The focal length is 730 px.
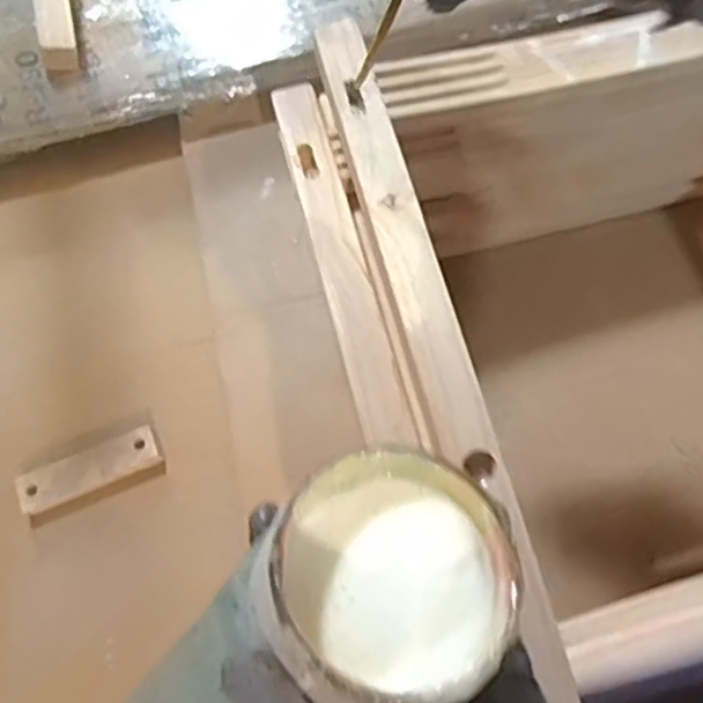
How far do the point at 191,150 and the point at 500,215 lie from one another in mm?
316

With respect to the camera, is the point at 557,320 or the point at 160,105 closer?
the point at 557,320

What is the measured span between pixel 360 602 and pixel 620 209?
19.58 inches

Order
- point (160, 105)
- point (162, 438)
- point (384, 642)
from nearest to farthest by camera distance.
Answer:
point (384, 642)
point (162, 438)
point (160, 105)

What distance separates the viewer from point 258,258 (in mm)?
673

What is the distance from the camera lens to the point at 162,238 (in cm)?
69.4

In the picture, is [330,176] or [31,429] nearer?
[330,176]

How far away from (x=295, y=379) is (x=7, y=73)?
1.352 ft

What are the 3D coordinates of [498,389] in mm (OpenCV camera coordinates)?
(121, 30, 592)

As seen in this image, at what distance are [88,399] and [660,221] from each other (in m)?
0.531

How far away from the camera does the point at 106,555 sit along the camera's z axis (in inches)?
23.35

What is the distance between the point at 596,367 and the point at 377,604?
409mm

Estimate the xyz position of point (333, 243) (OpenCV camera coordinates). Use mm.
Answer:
(-11, -70, 465)

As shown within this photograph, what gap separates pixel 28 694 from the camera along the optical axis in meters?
0.568

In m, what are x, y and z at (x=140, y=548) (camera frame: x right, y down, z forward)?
(-0.167, 0.156, 0.595)

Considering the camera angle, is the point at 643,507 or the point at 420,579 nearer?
the point at 420,579

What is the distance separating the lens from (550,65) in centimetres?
47.4

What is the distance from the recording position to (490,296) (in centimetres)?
61.6

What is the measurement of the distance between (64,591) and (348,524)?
0.414m

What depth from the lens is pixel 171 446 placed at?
24.34 inches

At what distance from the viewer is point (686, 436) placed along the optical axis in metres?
0.578

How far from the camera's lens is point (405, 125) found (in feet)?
1.539

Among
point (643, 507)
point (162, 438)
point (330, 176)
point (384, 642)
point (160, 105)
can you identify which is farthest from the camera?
point (160, 105)
